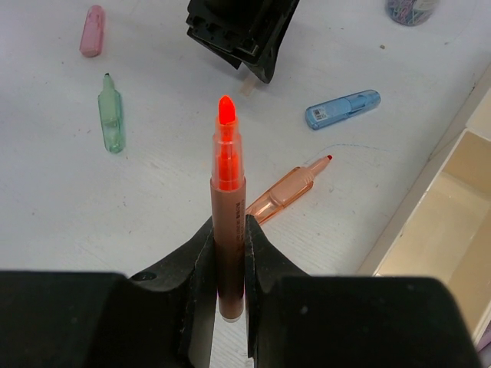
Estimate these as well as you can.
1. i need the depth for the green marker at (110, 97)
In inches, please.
15 inches
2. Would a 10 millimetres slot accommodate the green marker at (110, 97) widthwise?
no
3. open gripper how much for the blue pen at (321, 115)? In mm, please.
24 millimetres
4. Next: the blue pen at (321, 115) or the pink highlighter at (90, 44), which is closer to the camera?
the blue pen
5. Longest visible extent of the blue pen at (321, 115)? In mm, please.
88 millimetres
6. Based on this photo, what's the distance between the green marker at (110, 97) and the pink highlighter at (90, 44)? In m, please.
0.10 metres
